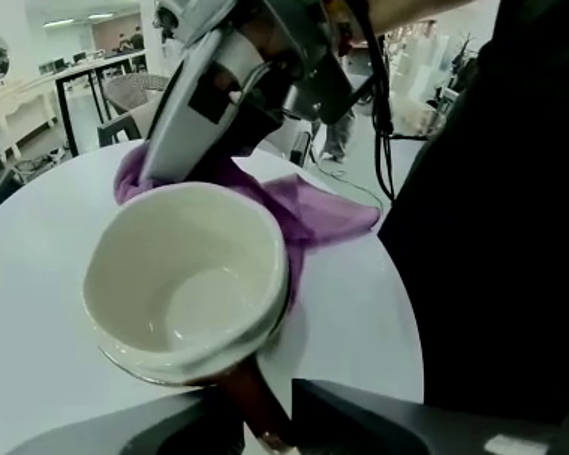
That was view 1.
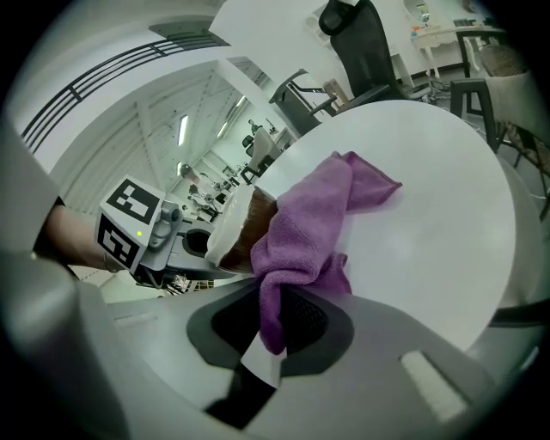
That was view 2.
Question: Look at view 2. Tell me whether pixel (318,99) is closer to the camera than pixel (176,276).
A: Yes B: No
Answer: B

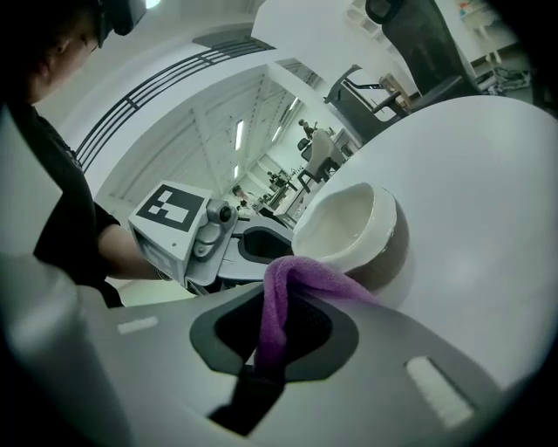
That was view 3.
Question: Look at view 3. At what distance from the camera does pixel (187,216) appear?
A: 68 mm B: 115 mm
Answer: B

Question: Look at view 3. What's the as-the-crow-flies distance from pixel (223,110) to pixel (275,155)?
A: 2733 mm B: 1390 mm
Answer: A

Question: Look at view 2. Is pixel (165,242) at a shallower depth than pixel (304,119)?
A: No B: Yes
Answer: B

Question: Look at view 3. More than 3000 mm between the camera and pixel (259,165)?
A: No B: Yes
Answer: B

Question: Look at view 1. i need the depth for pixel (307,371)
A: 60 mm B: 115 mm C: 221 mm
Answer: B

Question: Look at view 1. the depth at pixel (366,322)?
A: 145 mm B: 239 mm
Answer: A

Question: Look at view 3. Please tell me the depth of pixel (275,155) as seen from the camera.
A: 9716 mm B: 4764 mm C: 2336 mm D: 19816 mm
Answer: B

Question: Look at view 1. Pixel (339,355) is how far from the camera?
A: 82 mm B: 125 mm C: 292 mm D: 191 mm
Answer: B

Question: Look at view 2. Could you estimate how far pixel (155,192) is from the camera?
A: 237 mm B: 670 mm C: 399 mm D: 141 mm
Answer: D

